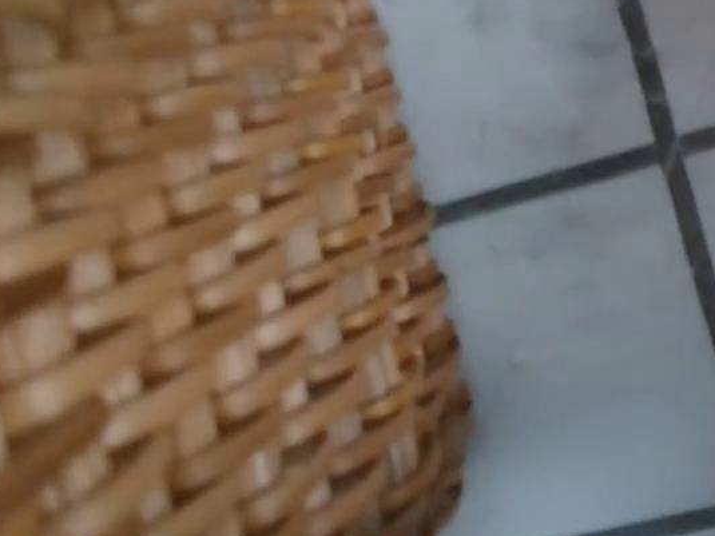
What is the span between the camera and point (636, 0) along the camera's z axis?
0.12 metres

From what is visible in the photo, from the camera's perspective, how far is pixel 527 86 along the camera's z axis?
5.03 inches

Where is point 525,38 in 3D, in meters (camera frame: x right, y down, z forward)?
(0.018, -0.025, 0.127)

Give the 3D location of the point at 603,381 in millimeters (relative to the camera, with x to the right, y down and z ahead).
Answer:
(26, 12, 129)

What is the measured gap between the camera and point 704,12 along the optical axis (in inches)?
4.73

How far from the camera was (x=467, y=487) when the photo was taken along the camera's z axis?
136mm

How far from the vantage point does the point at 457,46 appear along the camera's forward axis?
0.13 m

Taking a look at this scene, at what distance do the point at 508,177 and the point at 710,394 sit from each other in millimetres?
32

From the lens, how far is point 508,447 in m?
0.13

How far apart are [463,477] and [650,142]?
0.04 meters

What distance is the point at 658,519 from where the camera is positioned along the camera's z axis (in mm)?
129

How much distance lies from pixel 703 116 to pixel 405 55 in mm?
33

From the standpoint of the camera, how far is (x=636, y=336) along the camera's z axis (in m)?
0.13

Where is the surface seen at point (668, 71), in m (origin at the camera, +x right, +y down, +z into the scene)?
(0.032, -0.021, 0.122)

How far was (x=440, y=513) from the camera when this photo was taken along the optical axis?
0.421ft

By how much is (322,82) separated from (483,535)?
55 mm
